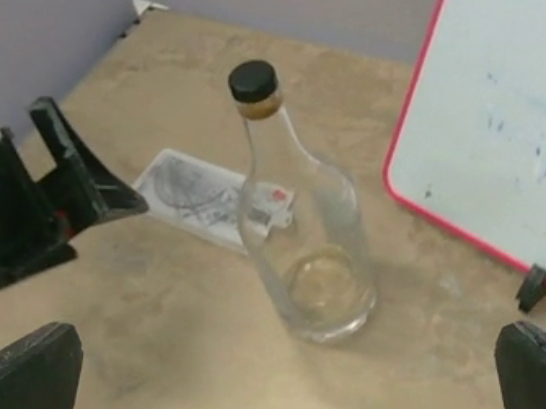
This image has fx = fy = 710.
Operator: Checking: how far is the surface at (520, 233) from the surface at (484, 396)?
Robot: 13.2 cm
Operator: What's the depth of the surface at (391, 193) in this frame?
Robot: 64.5 cm
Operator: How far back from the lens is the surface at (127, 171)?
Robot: 77.7 cm
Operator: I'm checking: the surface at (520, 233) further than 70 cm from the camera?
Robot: No
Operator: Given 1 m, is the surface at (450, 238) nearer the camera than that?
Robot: Yes
